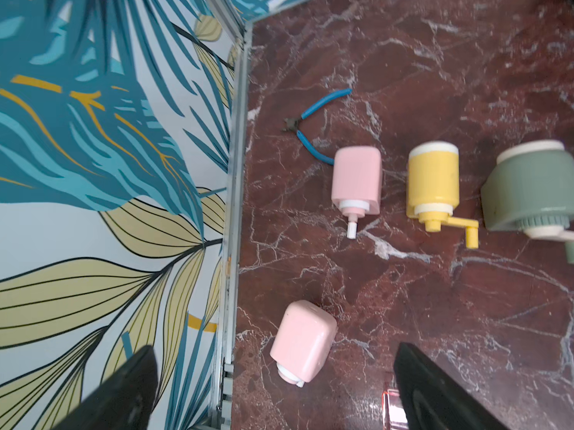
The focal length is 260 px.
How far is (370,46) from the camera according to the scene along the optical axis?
42.2cm

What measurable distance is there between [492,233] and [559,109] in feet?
0.523

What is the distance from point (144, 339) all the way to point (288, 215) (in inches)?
9.97

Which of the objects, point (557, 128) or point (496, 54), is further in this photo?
point (496, 54)

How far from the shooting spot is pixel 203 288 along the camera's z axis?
44.4cm

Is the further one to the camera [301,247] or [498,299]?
[301,247]

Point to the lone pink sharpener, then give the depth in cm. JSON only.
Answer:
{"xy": [301, 343], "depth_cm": 28.8}

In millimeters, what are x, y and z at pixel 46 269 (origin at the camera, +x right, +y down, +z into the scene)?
(-229, 48, 237)

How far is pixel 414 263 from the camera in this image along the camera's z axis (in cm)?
33.6

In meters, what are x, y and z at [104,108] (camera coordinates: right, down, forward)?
(-0.219, -0.119, 0.296)

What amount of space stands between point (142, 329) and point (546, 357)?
454 millimetres

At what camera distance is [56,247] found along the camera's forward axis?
24.5 cm

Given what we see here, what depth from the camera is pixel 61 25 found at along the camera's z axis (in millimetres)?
257

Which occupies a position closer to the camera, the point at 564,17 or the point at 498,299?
the point at 498,299

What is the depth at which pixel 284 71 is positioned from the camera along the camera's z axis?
47.6 centimetres

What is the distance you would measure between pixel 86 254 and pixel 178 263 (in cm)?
13.5

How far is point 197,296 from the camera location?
16.84 inches

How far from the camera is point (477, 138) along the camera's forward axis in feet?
1.112
